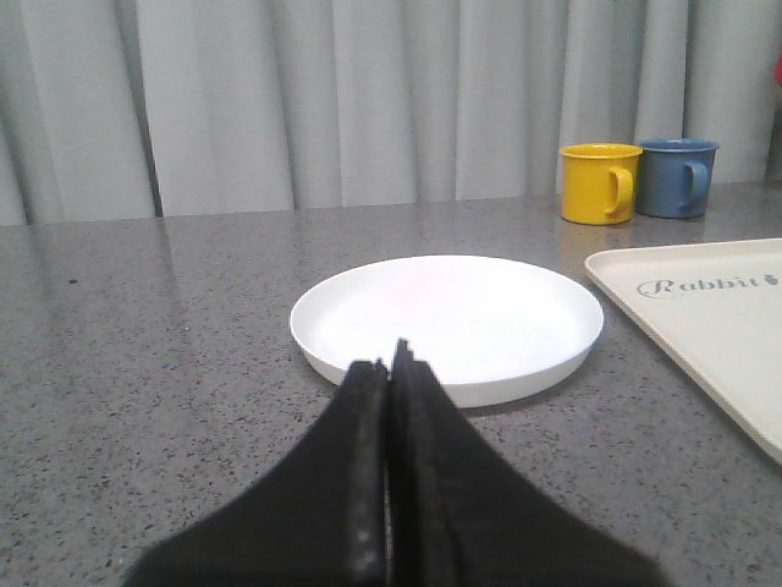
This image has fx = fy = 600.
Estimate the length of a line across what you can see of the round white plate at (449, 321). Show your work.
True span ≈ 17.0 cm
Edges: (291, 332), (601, 332)
Apparent span = 601 - 291 = 310 px
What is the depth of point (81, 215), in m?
0.686
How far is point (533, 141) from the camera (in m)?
0.704
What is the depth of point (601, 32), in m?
0.653
